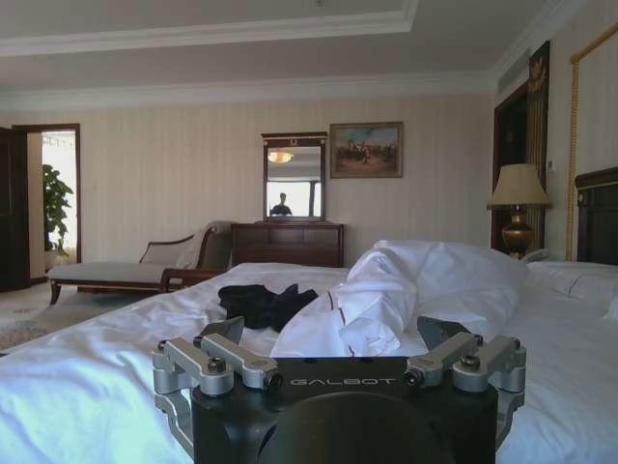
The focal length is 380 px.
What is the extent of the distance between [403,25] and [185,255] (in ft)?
9.760

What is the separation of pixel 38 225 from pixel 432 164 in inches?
198.08

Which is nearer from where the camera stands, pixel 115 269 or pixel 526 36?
pixel 526 36

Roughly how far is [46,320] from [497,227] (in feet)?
14.275

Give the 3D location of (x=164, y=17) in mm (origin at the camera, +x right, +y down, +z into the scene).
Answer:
(-1221, -1844, 3173)

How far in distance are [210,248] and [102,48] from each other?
6.878 feet

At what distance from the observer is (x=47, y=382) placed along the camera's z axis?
687 millimetres

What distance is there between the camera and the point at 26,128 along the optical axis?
4708mm

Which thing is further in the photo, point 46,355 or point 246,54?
point 246,54

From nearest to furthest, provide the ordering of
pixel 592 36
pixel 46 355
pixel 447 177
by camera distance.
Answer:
pixel 46 355 → pixel 592 36 → pixel 447 177

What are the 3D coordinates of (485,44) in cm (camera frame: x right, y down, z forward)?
(157.4, -172.5, 338.3)

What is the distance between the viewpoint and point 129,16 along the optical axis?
3157 mm

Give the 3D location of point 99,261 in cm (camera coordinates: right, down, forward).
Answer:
(-257.3, 29.8, 463.8)

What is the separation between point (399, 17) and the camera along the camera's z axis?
3114mm

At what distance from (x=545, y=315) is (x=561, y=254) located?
1.555m

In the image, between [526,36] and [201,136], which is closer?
[526,36]

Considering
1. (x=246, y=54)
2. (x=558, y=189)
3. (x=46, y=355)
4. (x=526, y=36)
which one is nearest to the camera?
(x=46, y=355)

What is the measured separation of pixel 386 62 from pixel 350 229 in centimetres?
174.5

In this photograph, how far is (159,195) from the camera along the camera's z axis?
450.8 cm

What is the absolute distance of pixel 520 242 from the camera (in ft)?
8.954

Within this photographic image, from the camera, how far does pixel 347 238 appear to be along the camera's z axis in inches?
167.06

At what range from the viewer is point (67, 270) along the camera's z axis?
12.910ft

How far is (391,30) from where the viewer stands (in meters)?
3.140
